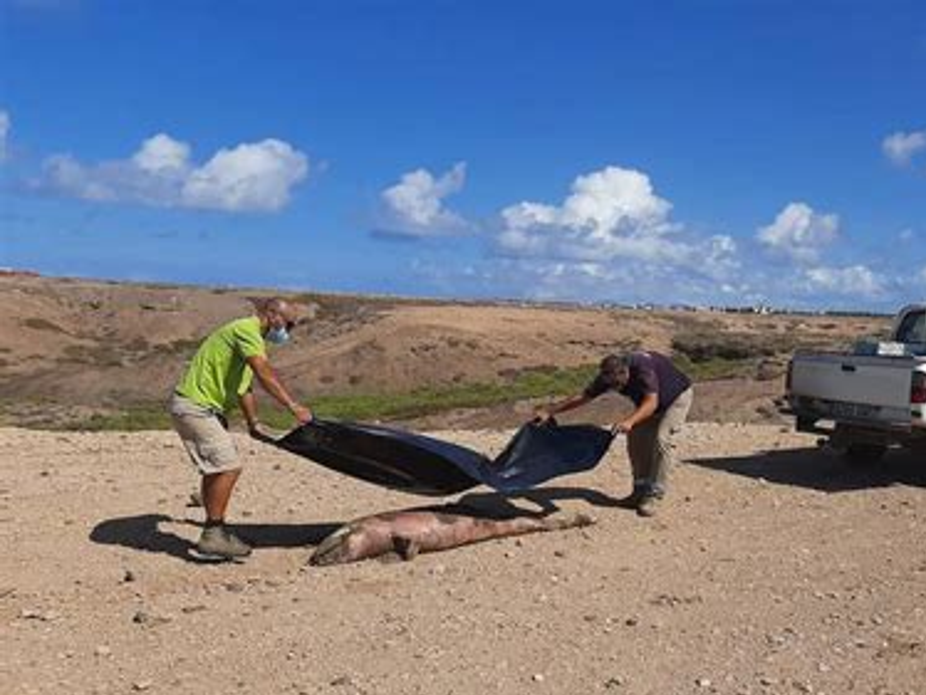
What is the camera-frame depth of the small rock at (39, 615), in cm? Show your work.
Opposite edges: (20, 613), (54, 618)
Physical size across the line of sight ≈ 20.2 cm
Size in pixels = √((54 - 20)² + (618 - 613)²) = 34 px
Focal length ≈ 1190 px
Depth = focal length × physical size / size in pixels = 1190 × 20.2 / 34 = 707.0 cm
